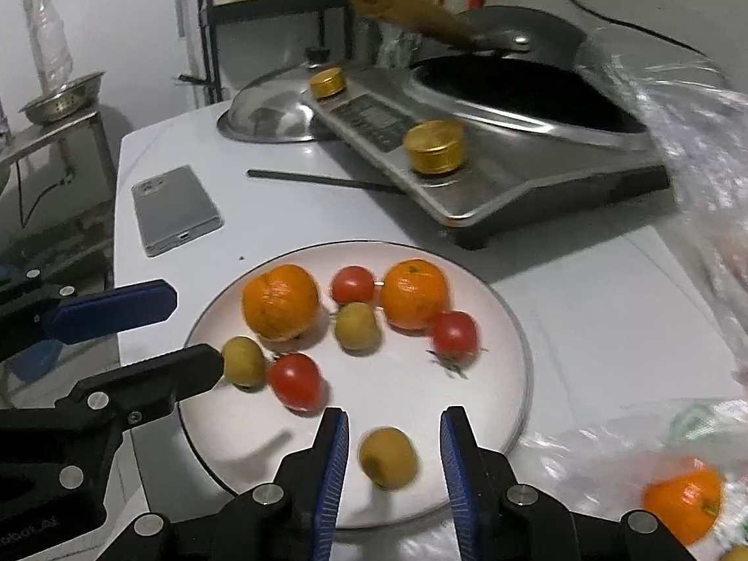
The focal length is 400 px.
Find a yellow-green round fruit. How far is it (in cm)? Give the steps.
Location: (244, 358)
Edge pixels: (240, 336), (247, 388)
Size in pixels = √((247 - 240)² + (388 - 336)²) = 52 px
Real size ≈ 2.7 cm
Depth = focal length · real size / size in pixels = 400 · 2.7 / 52 = 20.8 cm
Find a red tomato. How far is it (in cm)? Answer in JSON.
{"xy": [295, 379], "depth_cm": 18.3}
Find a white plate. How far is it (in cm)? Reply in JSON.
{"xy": [240, 435], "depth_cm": 18.2}
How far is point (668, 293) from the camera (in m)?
0.28
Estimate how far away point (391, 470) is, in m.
0.16
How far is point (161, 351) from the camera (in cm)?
23.0
